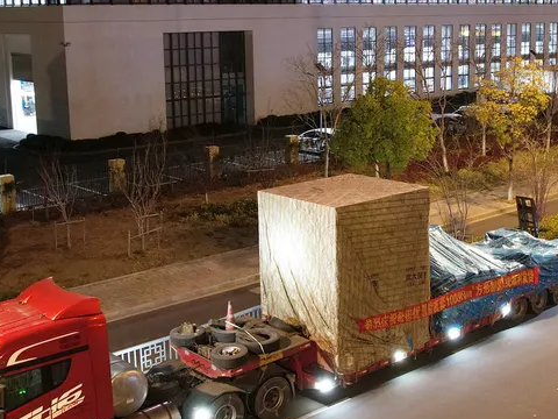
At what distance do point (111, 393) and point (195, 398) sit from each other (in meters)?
1.62

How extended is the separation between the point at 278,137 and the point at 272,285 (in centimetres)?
3110

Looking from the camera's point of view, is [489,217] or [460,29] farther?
[460,29]

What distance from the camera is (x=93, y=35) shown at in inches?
1741

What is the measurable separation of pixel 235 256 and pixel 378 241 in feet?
33.8

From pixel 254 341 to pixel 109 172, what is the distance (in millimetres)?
18758

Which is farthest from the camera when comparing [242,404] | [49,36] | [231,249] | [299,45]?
[299,45]

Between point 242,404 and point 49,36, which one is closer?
point 242,404

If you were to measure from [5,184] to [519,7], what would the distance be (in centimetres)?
5258

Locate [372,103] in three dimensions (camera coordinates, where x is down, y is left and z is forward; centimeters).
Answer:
(-359, -316, 2663)

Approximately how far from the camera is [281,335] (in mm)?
14781

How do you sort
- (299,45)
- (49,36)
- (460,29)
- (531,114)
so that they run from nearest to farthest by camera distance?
(531,114) → (49,36) → (299,45) → (460,29)

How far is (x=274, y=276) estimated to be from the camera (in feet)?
51.4

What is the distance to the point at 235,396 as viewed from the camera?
1366cm

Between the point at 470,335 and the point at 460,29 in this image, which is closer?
the point at 470,335

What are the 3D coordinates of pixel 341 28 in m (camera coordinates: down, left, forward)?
(-12.83, -4.42, 55.84)

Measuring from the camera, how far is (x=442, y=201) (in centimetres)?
3105

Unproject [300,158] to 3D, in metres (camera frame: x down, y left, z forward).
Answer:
(-2.45, -1.05, 38.38)

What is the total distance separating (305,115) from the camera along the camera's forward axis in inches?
2052

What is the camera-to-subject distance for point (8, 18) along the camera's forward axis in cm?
4728

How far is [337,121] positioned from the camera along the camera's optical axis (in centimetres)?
3020

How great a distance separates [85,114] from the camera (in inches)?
1753

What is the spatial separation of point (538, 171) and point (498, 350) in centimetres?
1327
